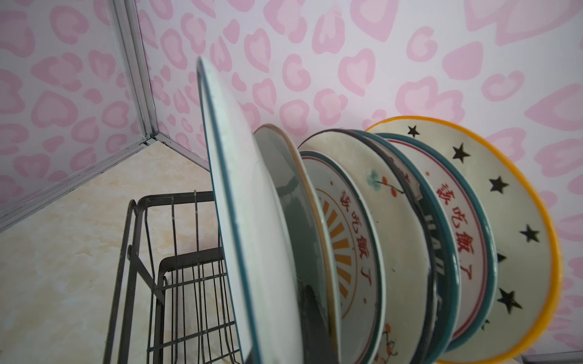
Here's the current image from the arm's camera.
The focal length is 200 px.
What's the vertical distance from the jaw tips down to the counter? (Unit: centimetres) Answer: I'd estimate 35.7 cm.
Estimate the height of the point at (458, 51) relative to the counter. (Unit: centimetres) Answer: It's 43.5 cm up.
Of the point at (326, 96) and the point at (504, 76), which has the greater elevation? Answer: It's the point at (504, 76).
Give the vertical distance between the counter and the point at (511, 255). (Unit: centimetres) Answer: It's 37.2 cm up.
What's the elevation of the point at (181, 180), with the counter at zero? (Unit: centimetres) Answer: It's 0.0 cm up.
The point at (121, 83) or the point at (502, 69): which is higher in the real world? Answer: The point at (502, 69) is higher.
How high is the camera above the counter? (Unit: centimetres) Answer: It's 45.7 cm up.
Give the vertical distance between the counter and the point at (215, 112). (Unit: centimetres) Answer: Its height is 41.3 cm.
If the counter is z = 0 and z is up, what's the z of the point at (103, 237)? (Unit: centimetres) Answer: It's 0.0 cm up.
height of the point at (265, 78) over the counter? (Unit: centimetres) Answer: It's 28.1 cm up.
